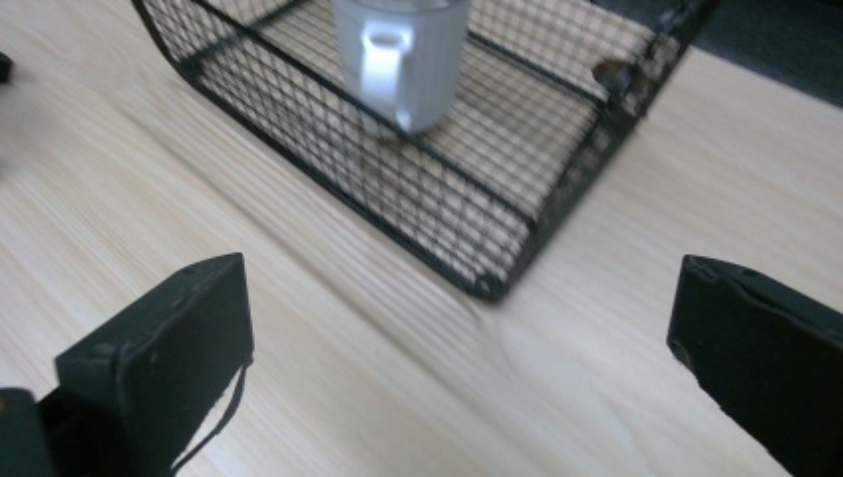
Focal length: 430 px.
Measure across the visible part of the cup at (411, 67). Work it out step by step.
Actual size: about 7.3 cm
Opposite edges: (340, 67), (458, 67)
Size in pixels = 458 - 340 = 118 px
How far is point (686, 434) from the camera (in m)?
0.229
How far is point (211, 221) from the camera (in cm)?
28.5
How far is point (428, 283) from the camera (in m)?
0.268
